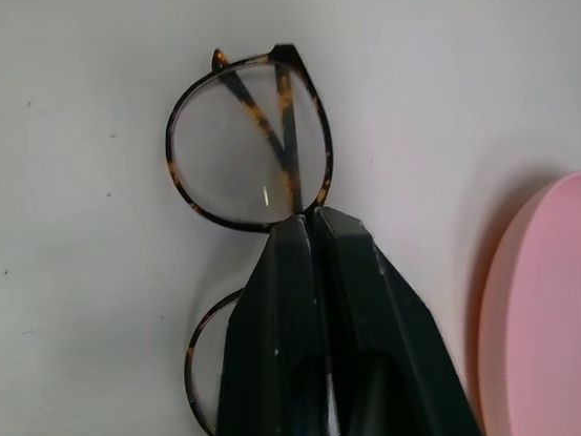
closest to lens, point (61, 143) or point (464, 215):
point (61, 143)
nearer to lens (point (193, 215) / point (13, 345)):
point (13, 345)
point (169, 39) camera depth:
12.0 cm
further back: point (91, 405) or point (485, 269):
point (485, 269)
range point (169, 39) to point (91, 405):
10.2 cm
